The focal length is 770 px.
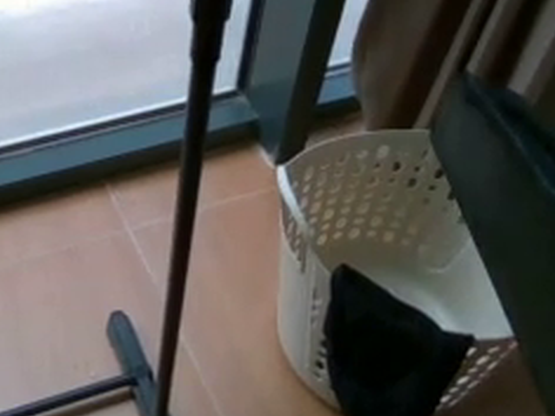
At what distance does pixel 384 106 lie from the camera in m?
1.596

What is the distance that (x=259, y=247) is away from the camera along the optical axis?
147.6 centimetres

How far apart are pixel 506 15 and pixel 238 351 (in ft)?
2.403

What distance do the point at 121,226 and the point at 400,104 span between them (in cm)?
59.8

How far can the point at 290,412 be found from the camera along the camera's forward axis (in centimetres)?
128.0

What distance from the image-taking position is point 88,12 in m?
1.455

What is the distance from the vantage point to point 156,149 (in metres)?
1.584

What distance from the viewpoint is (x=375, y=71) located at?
5.274ft

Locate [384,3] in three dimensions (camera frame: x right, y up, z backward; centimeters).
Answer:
(20.0, 39.4, -152.5)

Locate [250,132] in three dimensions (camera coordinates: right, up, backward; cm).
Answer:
(-6.1, 16.4, -169.0)

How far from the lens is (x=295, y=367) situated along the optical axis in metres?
1.319

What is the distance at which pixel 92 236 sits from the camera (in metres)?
1.424

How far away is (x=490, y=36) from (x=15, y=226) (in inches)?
36.30

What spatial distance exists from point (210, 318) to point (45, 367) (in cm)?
29.4

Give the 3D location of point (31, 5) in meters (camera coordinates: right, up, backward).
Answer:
(-0.459, 0.382, -1.377)

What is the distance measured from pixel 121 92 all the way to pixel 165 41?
148 millimetres

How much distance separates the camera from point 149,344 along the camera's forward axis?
130.6 cm

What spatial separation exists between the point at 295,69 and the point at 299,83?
0.106 feet
